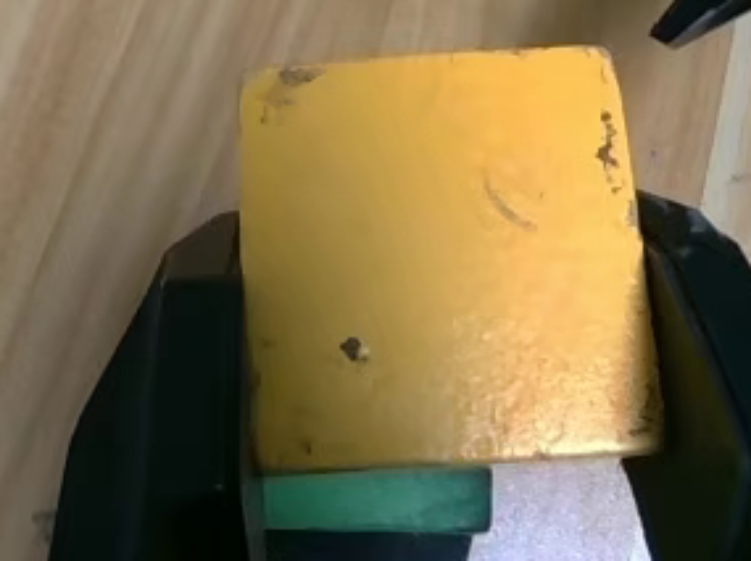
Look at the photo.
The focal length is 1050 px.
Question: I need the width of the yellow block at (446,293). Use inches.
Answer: My estimate is 1.6 inches.

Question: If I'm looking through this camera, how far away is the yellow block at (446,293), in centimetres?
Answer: 10.4 centimetres from the camera.

